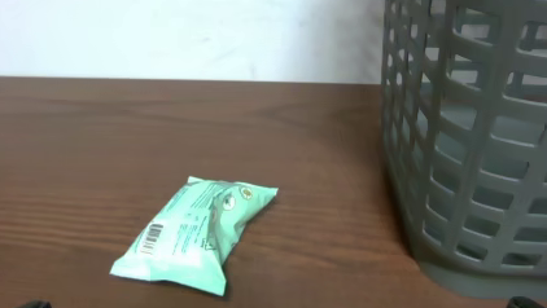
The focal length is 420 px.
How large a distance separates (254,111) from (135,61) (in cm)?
21.0

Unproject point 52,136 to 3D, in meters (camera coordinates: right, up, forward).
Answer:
(-0.261, 0.021, 0.487)

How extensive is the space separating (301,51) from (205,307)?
40.7 cm

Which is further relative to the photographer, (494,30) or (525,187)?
(525,187)

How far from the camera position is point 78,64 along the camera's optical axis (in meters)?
0.624

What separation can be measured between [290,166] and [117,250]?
191 millimetres

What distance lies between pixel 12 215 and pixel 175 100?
10.30 inches

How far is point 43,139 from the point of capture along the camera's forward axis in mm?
481

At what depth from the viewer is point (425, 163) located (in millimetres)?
263

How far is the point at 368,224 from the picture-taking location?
1.197 ft

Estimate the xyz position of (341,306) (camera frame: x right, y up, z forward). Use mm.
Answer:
(48, -107, 293)

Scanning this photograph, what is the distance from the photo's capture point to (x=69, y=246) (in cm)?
33.5

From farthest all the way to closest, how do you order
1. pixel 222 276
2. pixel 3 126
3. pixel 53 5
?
pixel 53 5
pixel 3 126
pixel 222 276

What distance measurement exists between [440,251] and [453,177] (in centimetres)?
5.3

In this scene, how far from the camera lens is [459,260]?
0.890 feet

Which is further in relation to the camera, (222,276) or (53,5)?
(53,5)

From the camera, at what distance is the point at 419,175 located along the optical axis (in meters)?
0.285

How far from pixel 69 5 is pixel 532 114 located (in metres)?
0.584

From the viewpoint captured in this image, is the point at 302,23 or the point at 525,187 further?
the point at 302,23

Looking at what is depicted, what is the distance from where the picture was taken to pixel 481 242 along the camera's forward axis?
253mm

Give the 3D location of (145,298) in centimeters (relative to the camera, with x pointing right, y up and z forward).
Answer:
(-9.2, -10.4, 29.4)

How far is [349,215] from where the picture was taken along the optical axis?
0.375 meters

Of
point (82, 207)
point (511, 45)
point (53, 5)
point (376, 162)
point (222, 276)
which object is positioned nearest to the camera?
point (511, 45)
